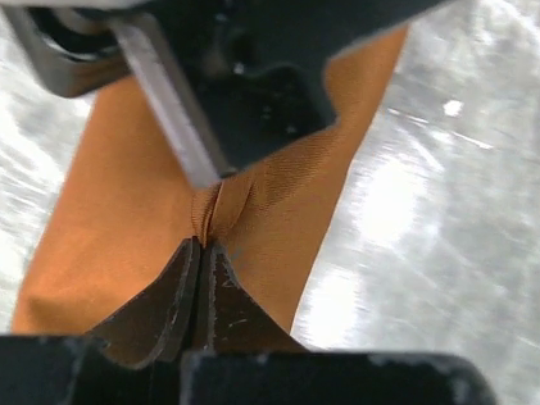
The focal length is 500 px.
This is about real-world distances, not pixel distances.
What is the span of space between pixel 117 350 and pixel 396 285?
15.5 cm

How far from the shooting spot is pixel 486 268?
20.6 cm

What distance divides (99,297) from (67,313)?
13 mm

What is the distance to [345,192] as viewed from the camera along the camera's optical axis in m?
0.196

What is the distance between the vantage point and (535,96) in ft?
0.613

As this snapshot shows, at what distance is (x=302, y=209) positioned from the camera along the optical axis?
16.1 centimetres

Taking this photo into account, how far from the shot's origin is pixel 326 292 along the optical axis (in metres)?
0.208

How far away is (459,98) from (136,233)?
0.408ft

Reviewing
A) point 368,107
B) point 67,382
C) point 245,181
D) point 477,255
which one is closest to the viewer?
point 67,382

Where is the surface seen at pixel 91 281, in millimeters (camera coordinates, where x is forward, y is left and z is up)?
(161, 59, -26)

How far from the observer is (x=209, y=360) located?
0.107 ft

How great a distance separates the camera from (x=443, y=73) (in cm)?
18.4

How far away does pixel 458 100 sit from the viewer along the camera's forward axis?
18.7 centimetres

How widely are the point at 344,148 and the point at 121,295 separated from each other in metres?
0.088

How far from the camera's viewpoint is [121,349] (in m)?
0.072

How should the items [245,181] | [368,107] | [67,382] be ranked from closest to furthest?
[67,382], [245,181], [368,107]

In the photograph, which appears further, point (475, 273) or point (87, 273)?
point (475, 273)

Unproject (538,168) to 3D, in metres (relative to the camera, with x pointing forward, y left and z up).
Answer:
(0.194, -0.099, 0.013)

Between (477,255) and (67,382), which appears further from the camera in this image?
(477,255)

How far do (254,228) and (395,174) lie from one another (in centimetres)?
6.8

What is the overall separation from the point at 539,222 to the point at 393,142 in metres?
0.065

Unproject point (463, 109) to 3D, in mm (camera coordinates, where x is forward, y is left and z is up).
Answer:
(188, -70, 34)

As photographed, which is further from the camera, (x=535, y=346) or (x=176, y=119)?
(x=535, y=346)
